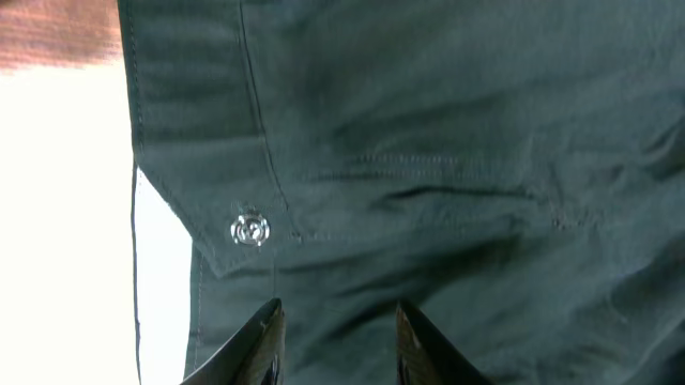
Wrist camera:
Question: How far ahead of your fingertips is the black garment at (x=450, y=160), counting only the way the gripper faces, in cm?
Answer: Approximately 10.1 cm.

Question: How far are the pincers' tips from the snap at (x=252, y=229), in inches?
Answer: 3.1 in away.

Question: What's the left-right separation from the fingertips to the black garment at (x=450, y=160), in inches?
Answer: 2.2 in right or so.

